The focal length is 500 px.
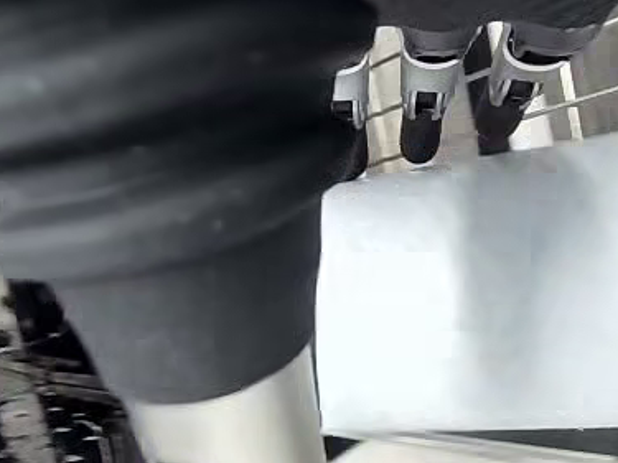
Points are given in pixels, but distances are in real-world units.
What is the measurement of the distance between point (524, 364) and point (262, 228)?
108 mm

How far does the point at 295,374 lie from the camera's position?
2.73 inches

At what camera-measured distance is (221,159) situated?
0.051m

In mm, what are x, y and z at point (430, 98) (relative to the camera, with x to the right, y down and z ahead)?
(38, -41, 156)

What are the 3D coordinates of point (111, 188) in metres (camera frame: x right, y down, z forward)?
(-0.020, -0.004, 0.050)

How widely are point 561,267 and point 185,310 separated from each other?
11.2cm

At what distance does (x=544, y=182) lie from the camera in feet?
0.450

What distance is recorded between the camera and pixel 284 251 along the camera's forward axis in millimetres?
60

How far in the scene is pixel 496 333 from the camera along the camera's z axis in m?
0.135

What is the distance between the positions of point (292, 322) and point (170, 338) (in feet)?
0.052

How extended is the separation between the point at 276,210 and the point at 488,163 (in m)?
0.108

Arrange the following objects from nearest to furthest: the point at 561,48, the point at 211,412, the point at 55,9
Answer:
the point at 55,9 < the point at 211,412 < the point at 561,48

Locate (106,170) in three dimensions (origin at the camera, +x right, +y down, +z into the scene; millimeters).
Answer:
(-20, -6, 48)

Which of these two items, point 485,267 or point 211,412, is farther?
point 485,267

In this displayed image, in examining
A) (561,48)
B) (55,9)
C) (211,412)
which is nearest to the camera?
(55,9)

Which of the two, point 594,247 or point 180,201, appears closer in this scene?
point 180,201

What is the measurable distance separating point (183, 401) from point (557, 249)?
11.0 centimetres

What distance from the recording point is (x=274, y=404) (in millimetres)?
67

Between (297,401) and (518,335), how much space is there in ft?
0.286

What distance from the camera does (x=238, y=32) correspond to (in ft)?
0.149

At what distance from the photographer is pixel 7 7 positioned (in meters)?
0.042

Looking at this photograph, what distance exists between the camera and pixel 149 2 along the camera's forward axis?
0.043 m

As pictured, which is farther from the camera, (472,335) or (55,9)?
(472,335)
